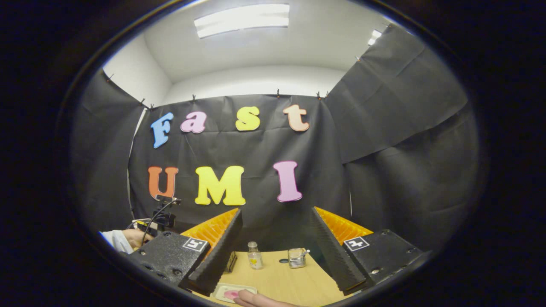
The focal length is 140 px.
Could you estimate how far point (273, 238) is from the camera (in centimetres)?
77.2

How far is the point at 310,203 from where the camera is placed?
0.87 metres

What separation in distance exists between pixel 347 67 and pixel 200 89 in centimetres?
237.0

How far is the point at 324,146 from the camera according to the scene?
0.98 meters

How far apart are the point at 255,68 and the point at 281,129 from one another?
55.19 inches

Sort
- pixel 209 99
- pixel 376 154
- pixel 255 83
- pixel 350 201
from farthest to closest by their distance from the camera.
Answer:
1. pixel 255 83
2. pixel 209 99
3. pixel 350 201
4. pixel 376 154

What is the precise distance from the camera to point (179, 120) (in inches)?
34.63

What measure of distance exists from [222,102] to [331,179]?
1.11 meters

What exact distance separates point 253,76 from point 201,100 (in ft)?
3.05

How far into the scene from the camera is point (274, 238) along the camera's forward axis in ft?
2.54

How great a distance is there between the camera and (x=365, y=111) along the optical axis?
66.4 centimetres

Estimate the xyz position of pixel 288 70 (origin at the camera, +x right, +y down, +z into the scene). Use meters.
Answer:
(0.204, -1.427, 1.624)

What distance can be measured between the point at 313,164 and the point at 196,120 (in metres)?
0.99

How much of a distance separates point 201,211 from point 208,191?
0.17 metres

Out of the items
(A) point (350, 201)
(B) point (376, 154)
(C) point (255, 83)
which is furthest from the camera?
(C) point (255, 83)

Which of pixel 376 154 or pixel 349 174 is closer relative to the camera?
pixel 376 154

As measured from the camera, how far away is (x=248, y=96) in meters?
1.08

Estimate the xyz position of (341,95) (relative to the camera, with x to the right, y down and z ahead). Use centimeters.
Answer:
(52.8, -54.0, 88.0)

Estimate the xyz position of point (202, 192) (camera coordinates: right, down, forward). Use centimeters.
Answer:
(-48.1, 27.8, 79.7)

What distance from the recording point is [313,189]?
2.946ft

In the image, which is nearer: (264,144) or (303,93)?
(264,144)

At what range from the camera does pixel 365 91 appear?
62.5 centimetres
